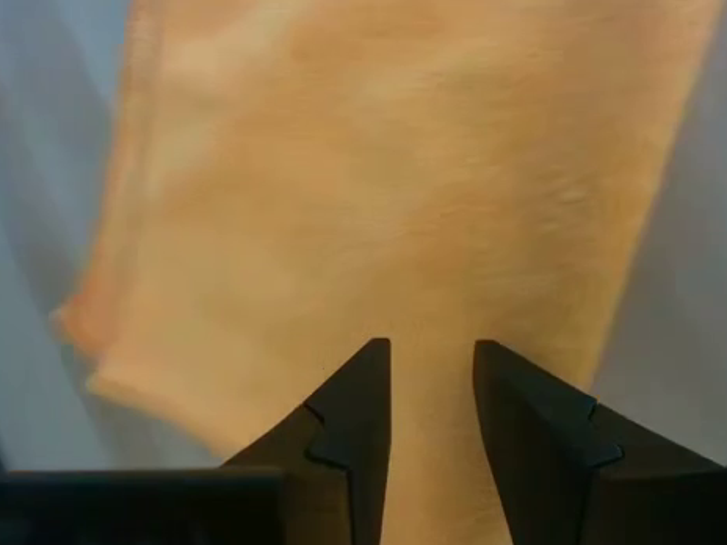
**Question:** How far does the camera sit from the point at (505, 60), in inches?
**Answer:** Looks like 4.2in.

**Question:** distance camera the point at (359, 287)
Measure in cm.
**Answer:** 13.0cm, roughly.

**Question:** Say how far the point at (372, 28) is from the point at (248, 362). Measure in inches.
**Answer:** I'd say 3.8in.

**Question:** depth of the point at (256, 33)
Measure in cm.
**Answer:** Depth: 13.7cm.

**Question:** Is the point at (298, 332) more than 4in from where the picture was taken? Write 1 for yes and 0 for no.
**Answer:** 1

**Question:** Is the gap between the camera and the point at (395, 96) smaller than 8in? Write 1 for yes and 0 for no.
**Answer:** 1

